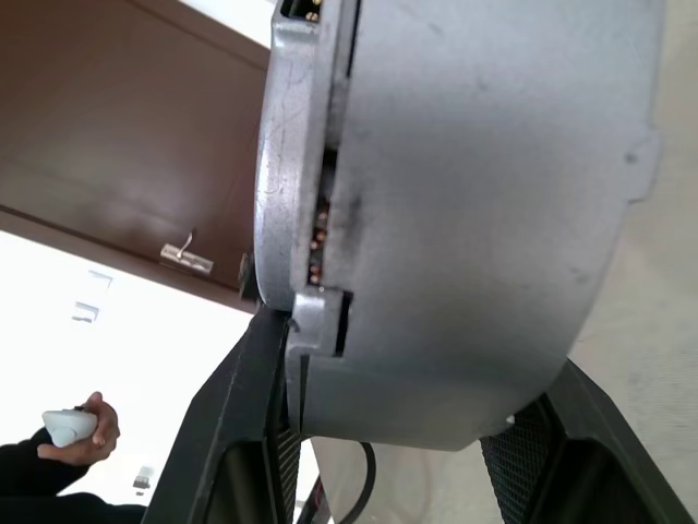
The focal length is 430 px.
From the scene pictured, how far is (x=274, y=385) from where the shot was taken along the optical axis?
6.5 cm

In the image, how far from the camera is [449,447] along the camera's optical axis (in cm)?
7.5

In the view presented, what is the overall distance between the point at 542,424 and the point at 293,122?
5.8cm

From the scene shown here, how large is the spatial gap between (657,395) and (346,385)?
13.7cm

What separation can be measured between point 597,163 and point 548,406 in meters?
0.04

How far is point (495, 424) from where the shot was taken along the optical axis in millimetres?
67

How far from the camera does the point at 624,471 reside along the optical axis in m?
0.06

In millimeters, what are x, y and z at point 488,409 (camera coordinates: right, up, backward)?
(22, -22, -64)

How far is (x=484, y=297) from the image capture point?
56 millimetres

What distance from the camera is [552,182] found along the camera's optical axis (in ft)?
0.18

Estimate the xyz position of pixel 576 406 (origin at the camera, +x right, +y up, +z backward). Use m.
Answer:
(0.036, -0.022, -0.065)

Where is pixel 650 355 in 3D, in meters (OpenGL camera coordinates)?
(0.110, -0.033, -0.152)

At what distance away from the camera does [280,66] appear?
0.06 metres

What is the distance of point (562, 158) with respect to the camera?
0.177ft

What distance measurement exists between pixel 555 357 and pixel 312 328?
0.03 m

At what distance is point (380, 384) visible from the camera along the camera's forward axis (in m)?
0.06

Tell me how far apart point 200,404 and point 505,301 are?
0.05 m
